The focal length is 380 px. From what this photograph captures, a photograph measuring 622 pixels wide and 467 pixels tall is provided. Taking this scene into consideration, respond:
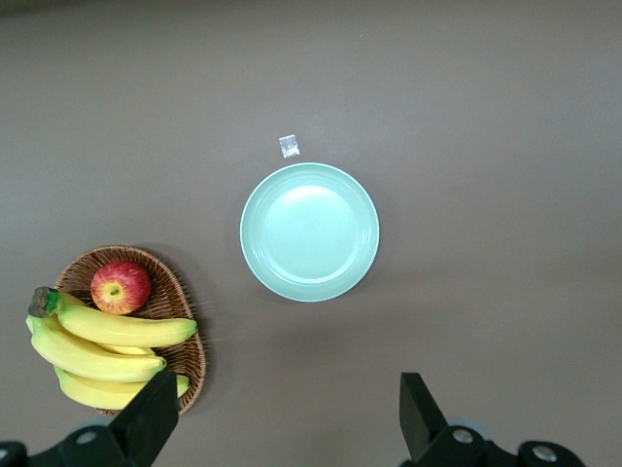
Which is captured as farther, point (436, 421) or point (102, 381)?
point (102, 381)

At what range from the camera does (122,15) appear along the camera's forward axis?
0.535 metres

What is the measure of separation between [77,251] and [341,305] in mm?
412

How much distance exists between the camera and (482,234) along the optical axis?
54.7cm

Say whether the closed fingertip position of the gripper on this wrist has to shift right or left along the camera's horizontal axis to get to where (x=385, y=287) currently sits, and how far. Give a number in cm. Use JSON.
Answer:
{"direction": "right", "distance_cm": 11.6}

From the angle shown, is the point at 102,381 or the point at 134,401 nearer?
the point at 134,401

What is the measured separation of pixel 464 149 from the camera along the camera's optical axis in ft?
1.756

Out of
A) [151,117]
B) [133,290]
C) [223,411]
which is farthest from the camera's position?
[223,411]

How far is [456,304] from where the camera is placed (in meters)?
0.558

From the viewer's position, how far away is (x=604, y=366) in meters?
0.559

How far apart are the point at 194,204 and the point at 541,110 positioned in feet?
1.690

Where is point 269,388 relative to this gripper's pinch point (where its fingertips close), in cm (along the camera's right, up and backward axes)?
(-5.9, -17.2, -41.9)

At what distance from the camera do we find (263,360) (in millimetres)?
579

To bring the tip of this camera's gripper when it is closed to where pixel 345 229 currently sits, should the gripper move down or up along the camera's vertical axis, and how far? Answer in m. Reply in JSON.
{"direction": "up", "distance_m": 0.075}

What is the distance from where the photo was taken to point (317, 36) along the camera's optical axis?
527 mm

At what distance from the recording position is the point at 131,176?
0.558 meters

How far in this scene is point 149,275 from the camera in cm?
55.1

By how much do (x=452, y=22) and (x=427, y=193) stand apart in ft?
0.777

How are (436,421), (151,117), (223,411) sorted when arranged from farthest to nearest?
1. (223,411)
2. (151,117)
3. (436,421)

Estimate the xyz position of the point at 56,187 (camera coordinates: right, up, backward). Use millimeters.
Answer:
(-389, 76, -564)

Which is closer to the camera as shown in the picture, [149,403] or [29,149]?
[149,403]

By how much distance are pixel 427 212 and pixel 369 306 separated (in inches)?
6.39

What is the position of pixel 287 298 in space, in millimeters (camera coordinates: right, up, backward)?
(-40, -91, -567)

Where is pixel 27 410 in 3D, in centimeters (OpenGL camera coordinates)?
(-46.3, -27.9, -60.5)

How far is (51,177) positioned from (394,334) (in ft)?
1.865

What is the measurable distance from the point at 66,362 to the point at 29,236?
21.7cm

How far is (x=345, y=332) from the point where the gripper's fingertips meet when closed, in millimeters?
417
